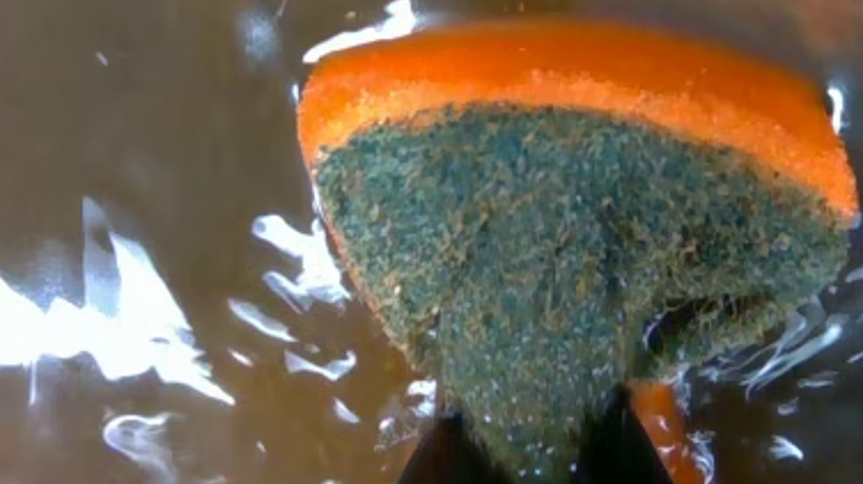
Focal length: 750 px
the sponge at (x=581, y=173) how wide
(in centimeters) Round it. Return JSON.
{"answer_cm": 5}
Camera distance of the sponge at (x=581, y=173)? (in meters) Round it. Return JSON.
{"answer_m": 0.07}
